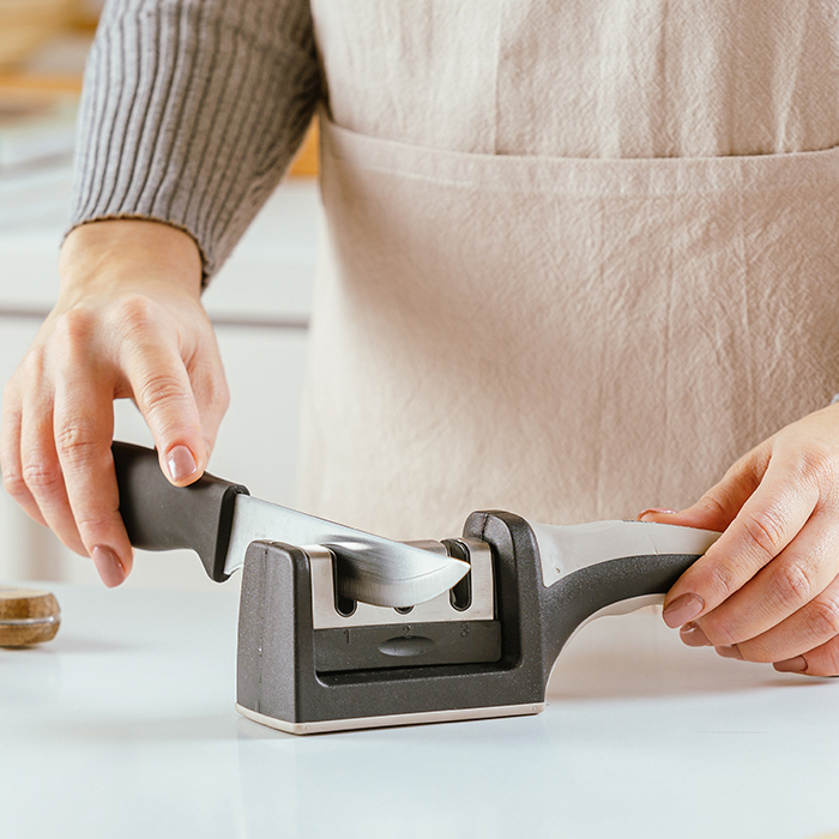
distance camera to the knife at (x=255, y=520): 0.705 metres
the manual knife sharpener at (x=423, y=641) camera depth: 0.678 metres
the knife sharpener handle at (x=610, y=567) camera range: 0.712 metres
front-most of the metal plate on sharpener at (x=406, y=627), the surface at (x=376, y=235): the metal plate on sharpener at (x=406, y=627)
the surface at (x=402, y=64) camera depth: 0.937 metres
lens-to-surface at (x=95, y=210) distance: 0.906 metres
